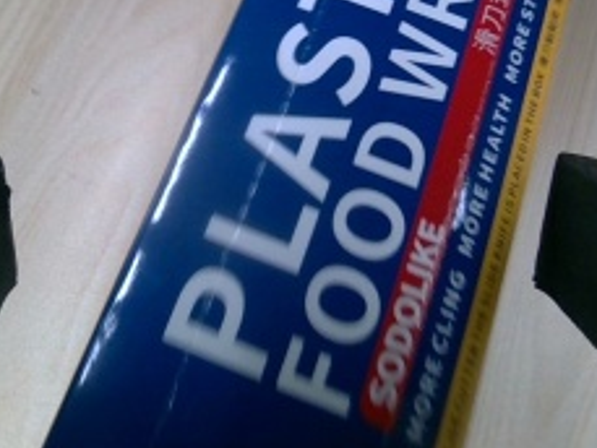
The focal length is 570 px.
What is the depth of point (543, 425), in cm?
19.6
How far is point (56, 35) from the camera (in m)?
0.22
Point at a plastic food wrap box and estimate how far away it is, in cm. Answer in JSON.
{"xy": [290, 337], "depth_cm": 7.8}
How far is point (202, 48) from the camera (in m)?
0.22
